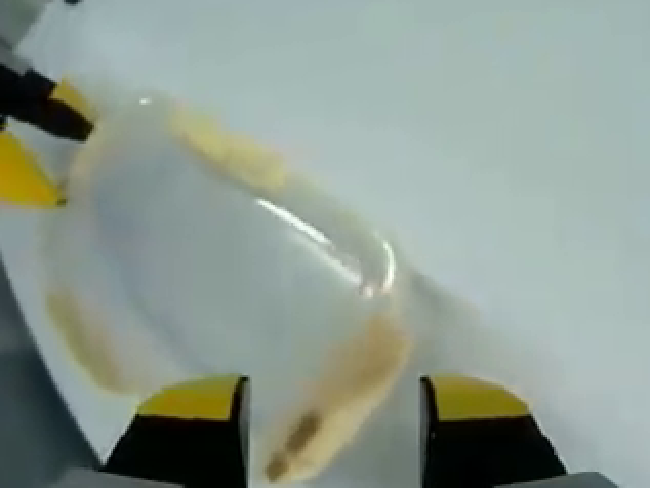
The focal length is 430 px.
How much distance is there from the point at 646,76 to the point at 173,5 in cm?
38.1

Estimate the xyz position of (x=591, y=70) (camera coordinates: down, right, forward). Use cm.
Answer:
(-8.7, 14.4, 18.8)

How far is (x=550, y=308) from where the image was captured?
173 millimetres

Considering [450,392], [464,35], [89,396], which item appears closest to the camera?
[450,392]

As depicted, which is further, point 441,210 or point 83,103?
point 83,103

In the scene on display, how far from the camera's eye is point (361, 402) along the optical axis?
0.136 metres

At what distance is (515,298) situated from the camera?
181 millimetres

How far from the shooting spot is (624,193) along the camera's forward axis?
0.170 m

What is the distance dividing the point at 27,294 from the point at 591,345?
39.9 centimetres

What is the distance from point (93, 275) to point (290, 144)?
0.173 meters

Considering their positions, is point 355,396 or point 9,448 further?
point 9,448

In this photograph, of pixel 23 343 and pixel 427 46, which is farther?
pixel 23 343

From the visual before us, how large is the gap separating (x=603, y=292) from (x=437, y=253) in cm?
8.1

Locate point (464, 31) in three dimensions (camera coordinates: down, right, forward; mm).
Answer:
(-121, 82, 222)

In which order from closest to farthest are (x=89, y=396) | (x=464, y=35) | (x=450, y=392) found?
(x=450, y=392) → (x=464, y=35) → (x=89, y=396)

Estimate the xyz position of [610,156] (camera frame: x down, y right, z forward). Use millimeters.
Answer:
(-37, 139, 176)

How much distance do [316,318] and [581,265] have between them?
0.128 m

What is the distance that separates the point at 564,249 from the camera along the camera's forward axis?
6.96 inches

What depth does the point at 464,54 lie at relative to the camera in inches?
8.59

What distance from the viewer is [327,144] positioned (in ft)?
0.776

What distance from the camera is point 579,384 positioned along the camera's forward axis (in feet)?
0.525

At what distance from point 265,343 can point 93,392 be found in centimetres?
14.3

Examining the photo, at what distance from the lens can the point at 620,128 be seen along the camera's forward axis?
6.92 inches
